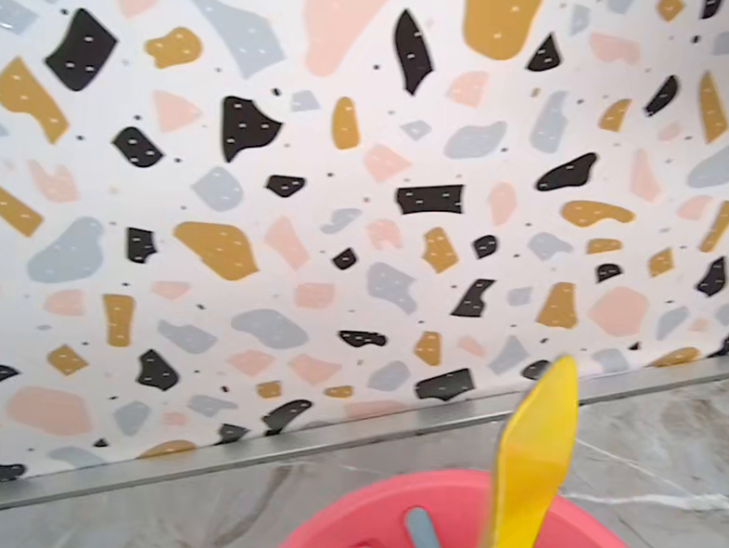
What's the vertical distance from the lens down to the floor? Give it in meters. 0.45
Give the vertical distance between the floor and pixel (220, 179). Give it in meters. 0.24
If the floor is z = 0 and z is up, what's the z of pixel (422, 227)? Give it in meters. 0.18
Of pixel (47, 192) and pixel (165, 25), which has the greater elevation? pixel (165, 25)
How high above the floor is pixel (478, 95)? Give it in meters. 0.27
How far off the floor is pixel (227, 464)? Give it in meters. 0.00
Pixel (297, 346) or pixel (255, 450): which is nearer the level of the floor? pixel (255, 450)
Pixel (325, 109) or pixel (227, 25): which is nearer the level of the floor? pixel (325, 109)
